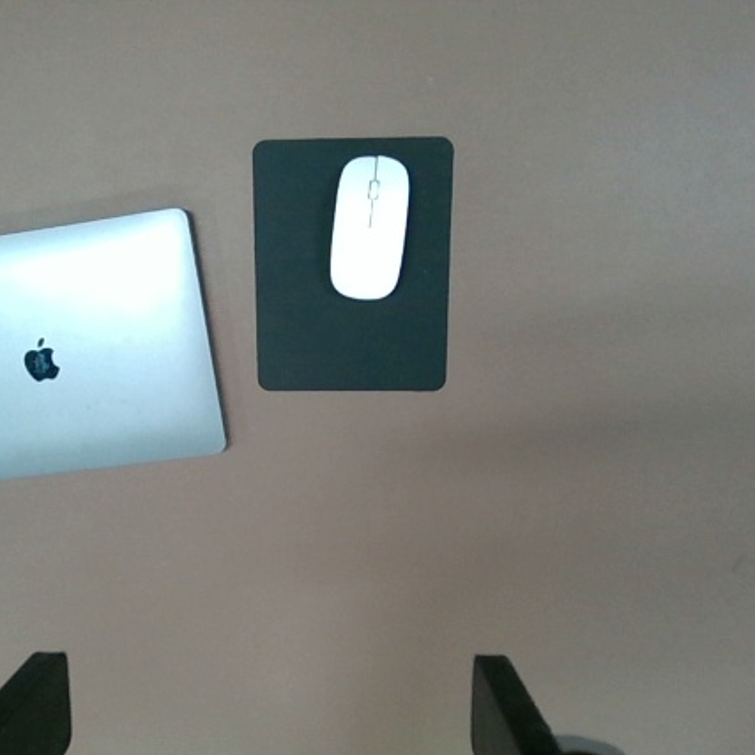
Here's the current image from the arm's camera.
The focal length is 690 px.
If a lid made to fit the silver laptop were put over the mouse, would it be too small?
no
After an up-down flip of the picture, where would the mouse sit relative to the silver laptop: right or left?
right
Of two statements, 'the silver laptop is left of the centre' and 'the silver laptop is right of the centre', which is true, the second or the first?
the first
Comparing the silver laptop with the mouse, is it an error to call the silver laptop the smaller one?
yes
